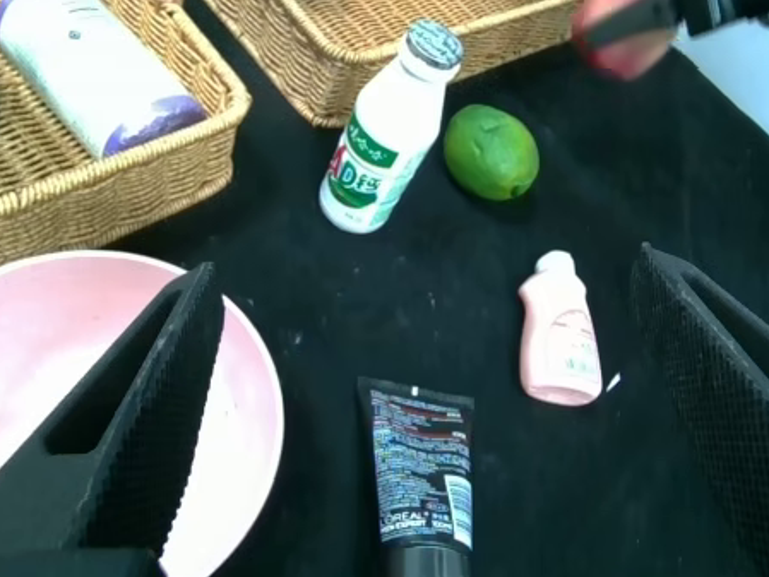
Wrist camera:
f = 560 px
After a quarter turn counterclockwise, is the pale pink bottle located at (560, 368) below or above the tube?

above

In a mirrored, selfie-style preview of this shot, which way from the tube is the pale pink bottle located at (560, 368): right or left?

left

